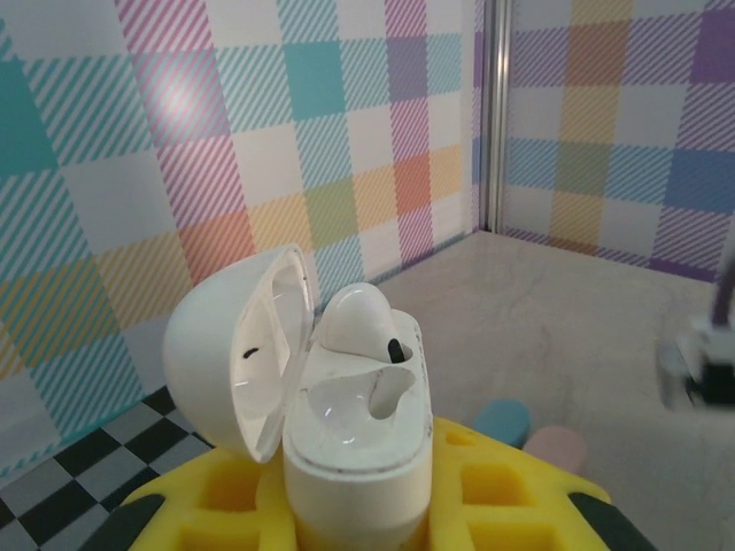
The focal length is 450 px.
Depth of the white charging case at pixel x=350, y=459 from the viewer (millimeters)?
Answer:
Close to 54 millimeters.
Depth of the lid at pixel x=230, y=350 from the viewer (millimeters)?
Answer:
Close to 54 millimeters.
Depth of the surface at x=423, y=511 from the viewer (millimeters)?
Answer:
Close to 57 millimeters.
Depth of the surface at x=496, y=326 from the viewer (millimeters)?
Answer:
Close to 568 millimeters.
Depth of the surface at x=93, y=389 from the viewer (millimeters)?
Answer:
Close to 477 millimeters.
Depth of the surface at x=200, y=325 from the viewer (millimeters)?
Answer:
Close to 58 millimeters.
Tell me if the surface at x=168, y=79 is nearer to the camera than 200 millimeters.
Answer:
no
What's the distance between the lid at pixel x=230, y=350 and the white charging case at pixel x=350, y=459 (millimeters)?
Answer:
About 19 millimeters.
